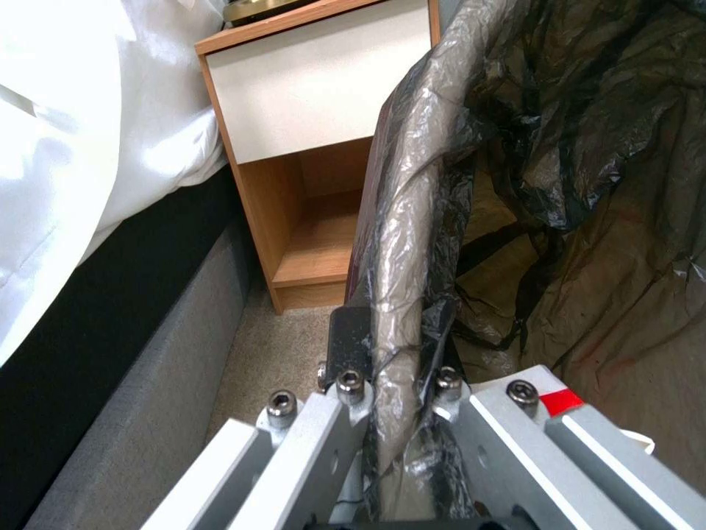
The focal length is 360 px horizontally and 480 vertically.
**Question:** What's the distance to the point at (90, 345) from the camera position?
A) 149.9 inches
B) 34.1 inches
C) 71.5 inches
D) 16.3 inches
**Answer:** D)

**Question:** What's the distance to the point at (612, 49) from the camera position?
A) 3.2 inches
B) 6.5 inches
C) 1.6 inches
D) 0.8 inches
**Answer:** B)

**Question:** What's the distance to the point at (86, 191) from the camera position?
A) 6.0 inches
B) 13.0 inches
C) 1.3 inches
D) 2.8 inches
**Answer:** B)

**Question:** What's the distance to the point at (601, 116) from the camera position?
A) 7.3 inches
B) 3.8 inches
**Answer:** A)

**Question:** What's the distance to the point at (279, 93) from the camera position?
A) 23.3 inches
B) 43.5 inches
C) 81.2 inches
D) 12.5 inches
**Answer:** A)

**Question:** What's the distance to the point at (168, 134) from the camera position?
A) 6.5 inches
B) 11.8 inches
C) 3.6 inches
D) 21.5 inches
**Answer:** D)

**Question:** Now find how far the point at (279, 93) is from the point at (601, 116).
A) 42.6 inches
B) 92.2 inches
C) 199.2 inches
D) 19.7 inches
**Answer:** D)

